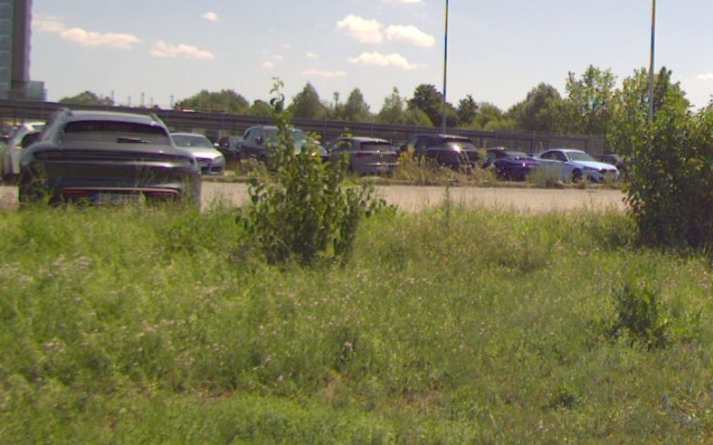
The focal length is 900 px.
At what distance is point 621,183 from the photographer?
10958 mm

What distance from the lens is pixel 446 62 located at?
4832cm

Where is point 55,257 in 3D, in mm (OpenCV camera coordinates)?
(-2348, 254, 7793)

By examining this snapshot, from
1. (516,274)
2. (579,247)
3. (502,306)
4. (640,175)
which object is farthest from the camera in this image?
(640,175)

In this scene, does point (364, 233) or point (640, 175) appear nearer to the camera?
point (364, 233)

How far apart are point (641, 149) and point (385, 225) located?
332cm

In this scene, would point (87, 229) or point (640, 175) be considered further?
point (640, 175)

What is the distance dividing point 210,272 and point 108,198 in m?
3.59

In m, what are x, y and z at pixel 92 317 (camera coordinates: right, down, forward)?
(-1.60, 0.57, 6.07)

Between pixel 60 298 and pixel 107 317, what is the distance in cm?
53

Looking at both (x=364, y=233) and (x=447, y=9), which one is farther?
(x=447, y=9)

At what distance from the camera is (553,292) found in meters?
7.24

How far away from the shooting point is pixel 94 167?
1054cm

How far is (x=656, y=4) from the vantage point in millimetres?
32755

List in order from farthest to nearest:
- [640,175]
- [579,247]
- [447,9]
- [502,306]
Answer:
[447,9] > [640,175] > [579,247] > [502,306]

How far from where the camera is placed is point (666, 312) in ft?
21.9

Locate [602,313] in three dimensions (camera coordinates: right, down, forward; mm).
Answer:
(1877, 677, 6716)

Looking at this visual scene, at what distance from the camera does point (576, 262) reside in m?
8.64

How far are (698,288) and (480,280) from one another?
1.96 meters

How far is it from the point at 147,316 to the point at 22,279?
1.14m

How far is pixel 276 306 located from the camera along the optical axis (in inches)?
258

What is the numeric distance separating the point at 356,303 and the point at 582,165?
92.8 ft

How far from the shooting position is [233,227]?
8.58 m
